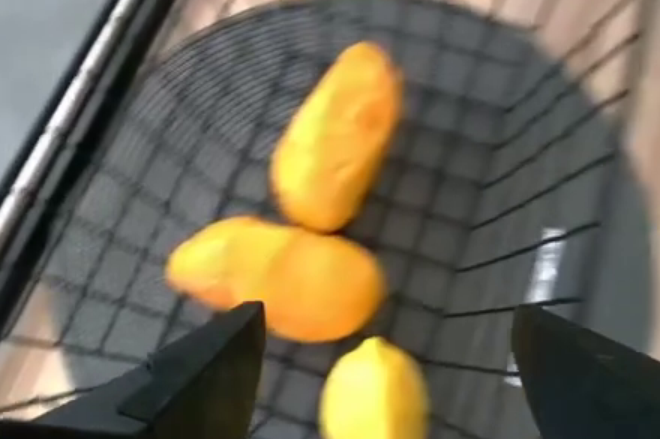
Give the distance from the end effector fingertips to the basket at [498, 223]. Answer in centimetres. 20.9 centimetres
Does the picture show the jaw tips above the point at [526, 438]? yes
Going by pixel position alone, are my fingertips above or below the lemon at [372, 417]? above
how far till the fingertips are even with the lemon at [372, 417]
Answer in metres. 0.093 metres
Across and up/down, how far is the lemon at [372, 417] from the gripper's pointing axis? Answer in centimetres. left: 0.2 centimetres and down: 10.2 centimetres
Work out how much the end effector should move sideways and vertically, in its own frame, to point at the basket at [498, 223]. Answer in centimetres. right: 7.8 centimetres and down: 3.6 centimetres
